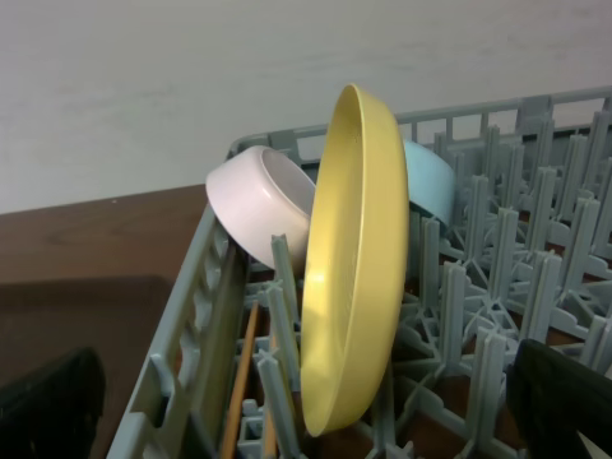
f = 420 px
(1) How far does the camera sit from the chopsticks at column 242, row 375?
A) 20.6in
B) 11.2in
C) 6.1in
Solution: B
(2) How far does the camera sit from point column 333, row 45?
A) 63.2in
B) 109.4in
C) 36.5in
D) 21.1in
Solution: D
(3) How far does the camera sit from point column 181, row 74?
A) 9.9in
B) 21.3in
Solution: B
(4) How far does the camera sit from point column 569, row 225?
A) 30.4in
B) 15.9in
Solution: B
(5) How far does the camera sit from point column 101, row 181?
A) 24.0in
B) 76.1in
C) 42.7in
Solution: A
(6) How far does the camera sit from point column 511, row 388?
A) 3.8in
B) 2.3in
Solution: A
